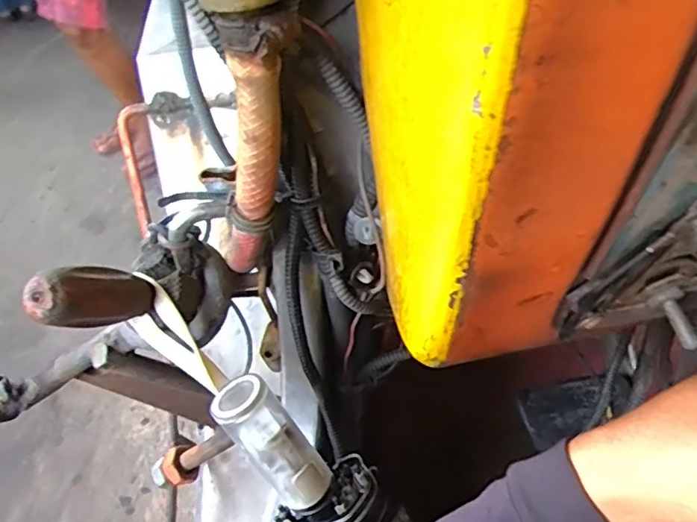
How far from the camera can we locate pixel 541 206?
146 mm

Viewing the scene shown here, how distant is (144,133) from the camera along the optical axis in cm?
69.5

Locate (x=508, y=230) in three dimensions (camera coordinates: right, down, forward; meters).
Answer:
(0.042, -0.008, 0.152)

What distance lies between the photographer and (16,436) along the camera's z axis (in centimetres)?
131.3

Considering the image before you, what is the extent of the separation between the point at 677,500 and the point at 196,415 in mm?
370

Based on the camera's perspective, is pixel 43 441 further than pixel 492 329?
Yes

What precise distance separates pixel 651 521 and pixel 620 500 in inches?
0.44

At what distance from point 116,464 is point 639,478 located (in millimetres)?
1349

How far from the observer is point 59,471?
4.220ft

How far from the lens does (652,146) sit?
13.9cm

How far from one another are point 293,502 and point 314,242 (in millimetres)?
150

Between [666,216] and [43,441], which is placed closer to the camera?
[666,216]

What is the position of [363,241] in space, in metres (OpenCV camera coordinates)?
(0.008, -0.010, 0.303)

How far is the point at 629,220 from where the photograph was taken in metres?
0.161

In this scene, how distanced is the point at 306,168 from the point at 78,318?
4.87 inches

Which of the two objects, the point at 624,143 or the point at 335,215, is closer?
the point at 624,143

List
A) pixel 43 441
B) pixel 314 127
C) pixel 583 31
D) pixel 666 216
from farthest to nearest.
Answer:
pixel 43 441 > pixel 314 127 > pixel 666 216 > pixel 583 31

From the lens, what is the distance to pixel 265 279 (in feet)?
1.134

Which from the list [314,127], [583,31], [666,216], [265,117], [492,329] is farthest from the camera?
[314,127]

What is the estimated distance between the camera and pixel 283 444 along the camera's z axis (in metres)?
0.310

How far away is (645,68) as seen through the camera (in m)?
0.117

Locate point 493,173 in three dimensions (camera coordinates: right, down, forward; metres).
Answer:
(0.033, -0.020, 0.133)

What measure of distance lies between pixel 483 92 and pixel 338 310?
0.234 metres
